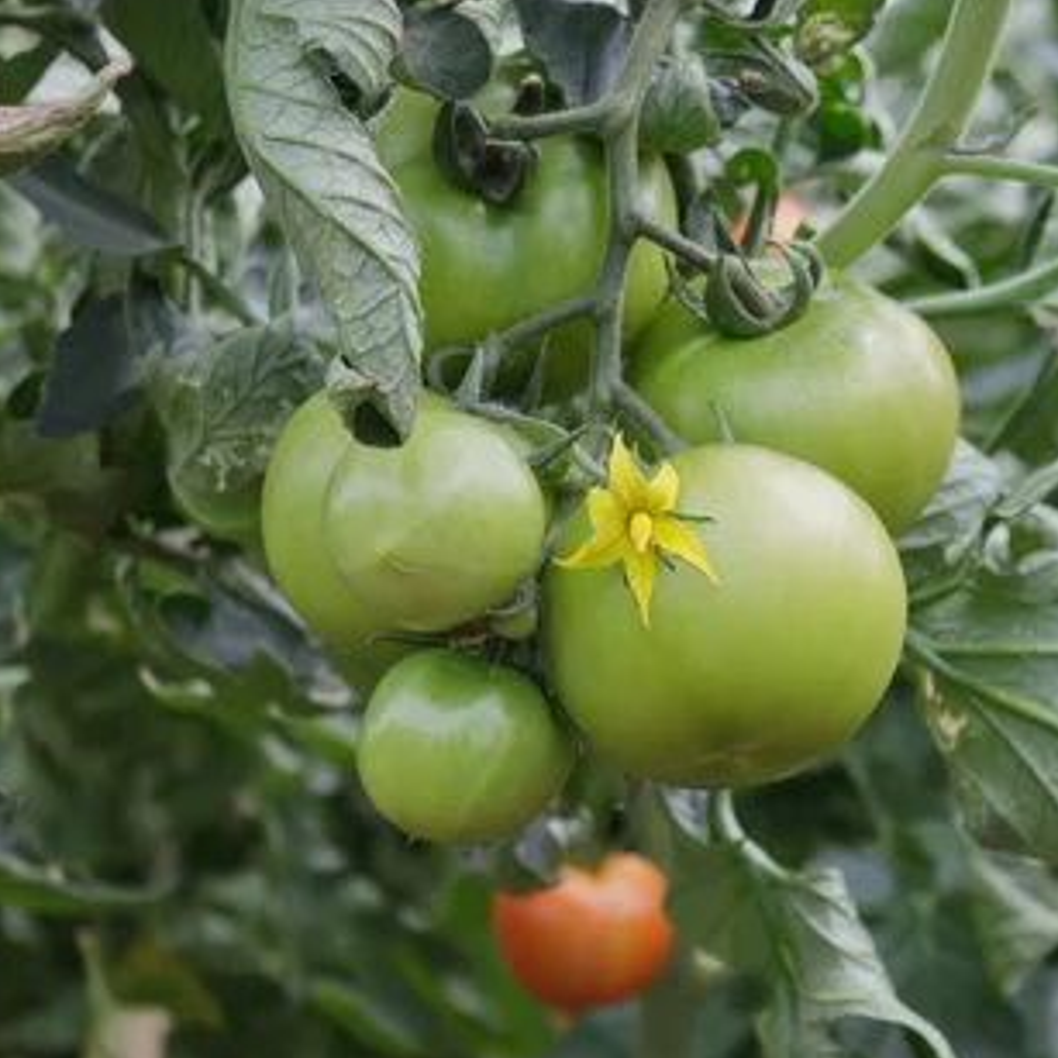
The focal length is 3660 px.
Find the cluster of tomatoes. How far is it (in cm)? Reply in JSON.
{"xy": [611, 577], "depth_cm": 67.3}
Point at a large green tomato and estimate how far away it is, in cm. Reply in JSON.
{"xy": [735, 628], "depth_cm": 66.9}
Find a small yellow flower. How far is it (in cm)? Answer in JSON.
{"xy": [639, 529], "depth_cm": 65.4}
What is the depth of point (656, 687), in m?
0.67
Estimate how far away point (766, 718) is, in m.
0.68
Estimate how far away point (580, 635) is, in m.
0.68
